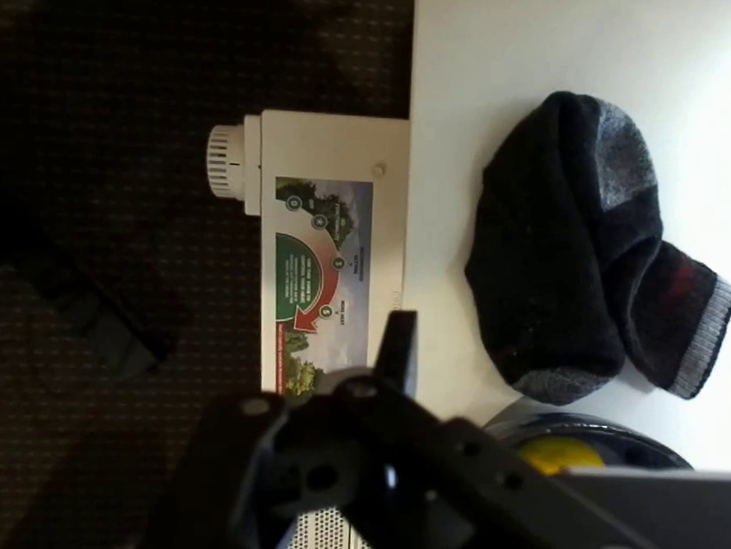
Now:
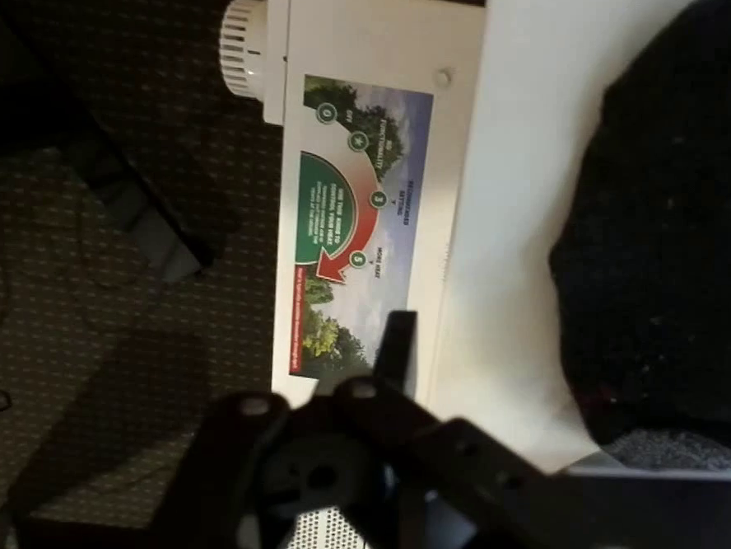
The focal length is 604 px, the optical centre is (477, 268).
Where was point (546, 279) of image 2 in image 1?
[464, 286]
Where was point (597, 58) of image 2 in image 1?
[475, 153]
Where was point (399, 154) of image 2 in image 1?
[351, 228]
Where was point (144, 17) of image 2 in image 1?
[92, 140]
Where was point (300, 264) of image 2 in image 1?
[280, 321]
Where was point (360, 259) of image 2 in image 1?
[328, 311]
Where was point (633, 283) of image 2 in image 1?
[514, 278]
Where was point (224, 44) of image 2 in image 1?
[209, 160]
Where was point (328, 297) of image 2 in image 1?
[304, 345]
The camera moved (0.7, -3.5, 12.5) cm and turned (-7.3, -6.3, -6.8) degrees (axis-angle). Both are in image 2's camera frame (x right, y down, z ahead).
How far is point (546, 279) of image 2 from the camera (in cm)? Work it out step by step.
Match in image 1: (464, 286)
Lens distortion: small
Without the rotation = (464, 286) rotated by (7.3, 6.3, 6.8) degrees = (533, 211)
Disparity in y = 211 − 279 = -68 px
Pixels from centre = 211 − 268 = -57 px
Depth = (focal length × move down − pixels from centre × move ahead) / disparity = (604 × (-3.5) − (-57) × 12.5) / (-68) = (-2114 − (-712.5)) / (-68) = -1401.5 / (-68) = 20.6 cm
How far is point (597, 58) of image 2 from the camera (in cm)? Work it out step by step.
Match in image 1: (475, 153)
Lens distortion: small
Without the rotation = (475, 153) rotated by (7.3, 6.3, 6.8) degrees = (562, 74)
Disparity in x = 562 − 597 = -35 px
Pixels from centre = 562 − 477 = 85 px
Depth = (focal length × move right − pixels from centre × move ahead) / disparity = (604 × 0.7 − 85 × 12.5) / (-35) = (422.8 − 1062.5) / (-35) = -639.7 / (-35) = 18.3 cm
